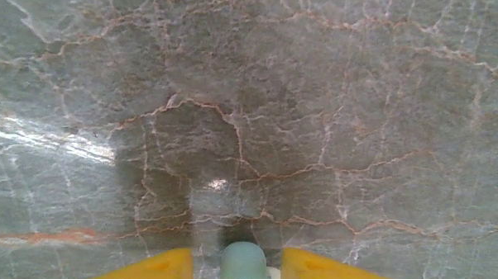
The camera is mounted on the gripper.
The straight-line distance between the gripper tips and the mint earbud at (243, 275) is 0.4 cm.
